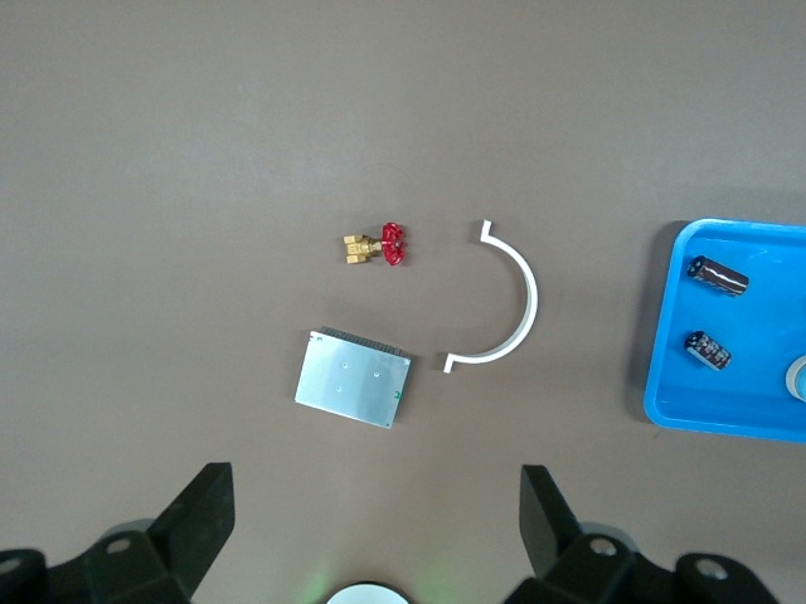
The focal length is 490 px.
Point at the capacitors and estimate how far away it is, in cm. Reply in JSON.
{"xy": [717, 273], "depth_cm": 57.6}
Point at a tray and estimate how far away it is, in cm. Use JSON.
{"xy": [666, 378], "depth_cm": 63.0}
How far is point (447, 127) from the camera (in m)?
0.593
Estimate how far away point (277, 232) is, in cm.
62.8
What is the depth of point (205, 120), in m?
0.609
